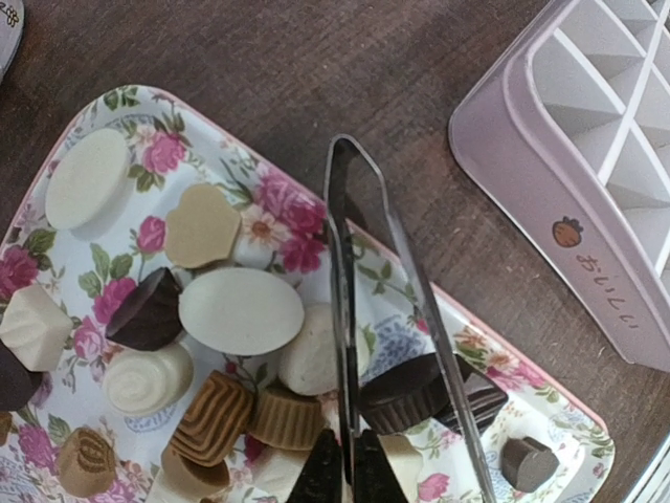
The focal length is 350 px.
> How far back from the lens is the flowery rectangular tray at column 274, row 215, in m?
0.121 m
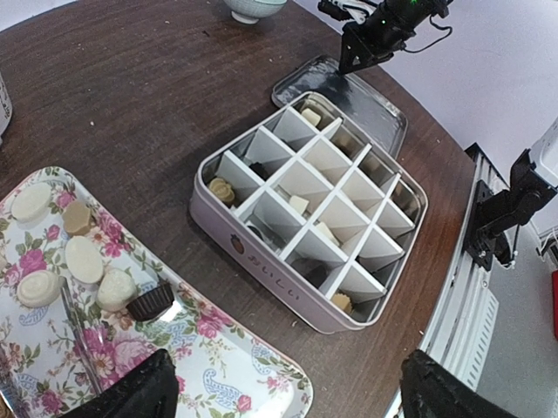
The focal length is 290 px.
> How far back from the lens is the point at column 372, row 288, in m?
0.235 m
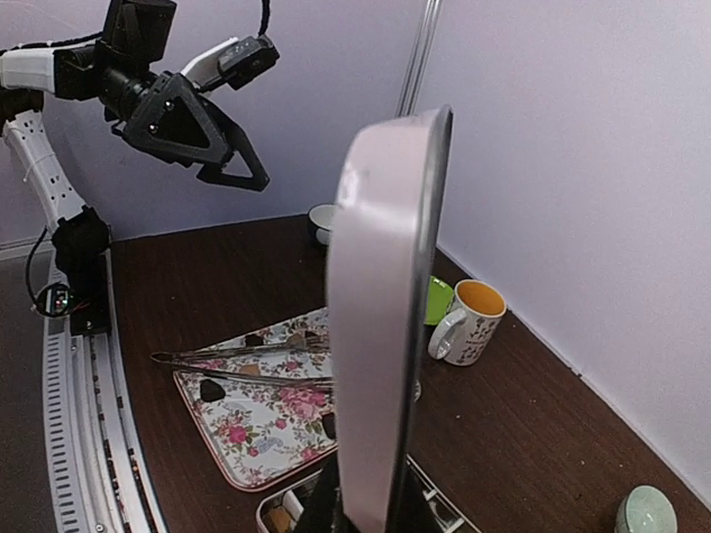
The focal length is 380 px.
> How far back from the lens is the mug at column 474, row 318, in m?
0.534 m
